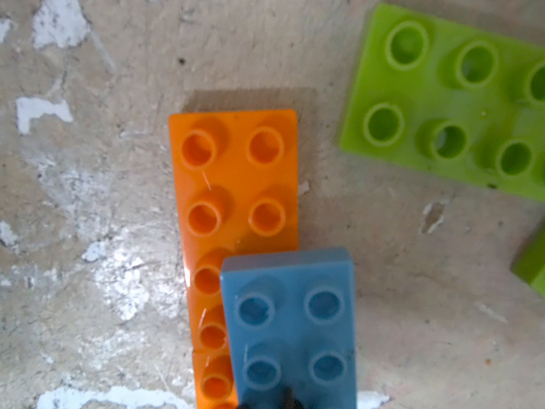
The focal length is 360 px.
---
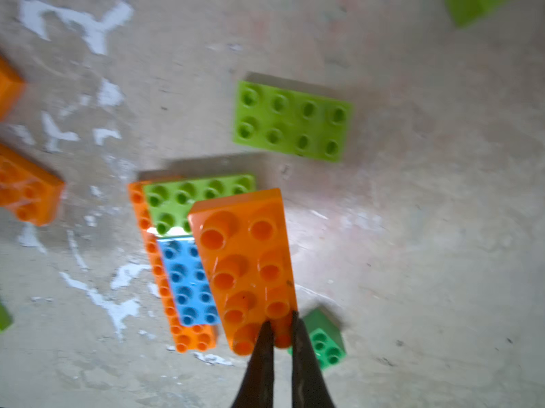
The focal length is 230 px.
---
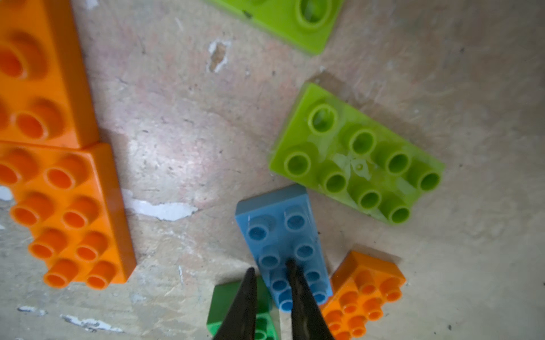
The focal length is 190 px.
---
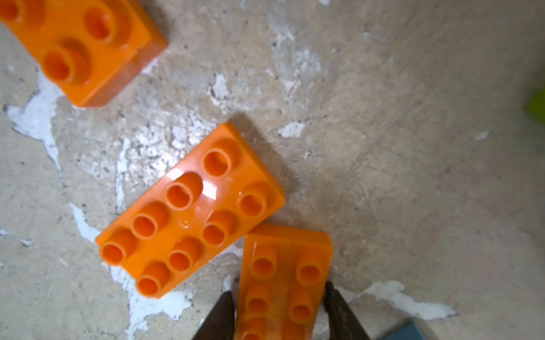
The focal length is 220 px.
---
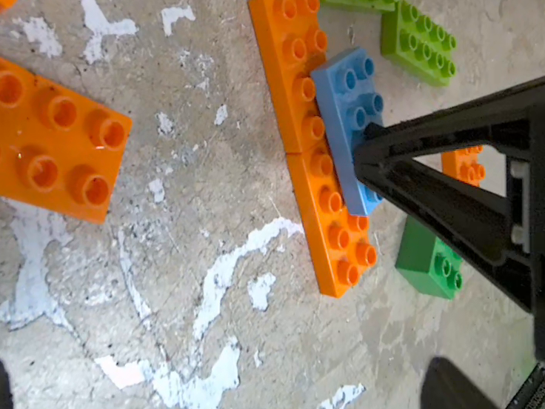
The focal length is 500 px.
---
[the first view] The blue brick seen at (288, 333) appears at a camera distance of 86 mm.
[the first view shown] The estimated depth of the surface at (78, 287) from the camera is 111 mm.
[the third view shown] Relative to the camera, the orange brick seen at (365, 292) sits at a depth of 98 mm.
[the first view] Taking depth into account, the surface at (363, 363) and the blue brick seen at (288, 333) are 44 mm apart.
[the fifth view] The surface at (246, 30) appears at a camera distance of 197 mm.
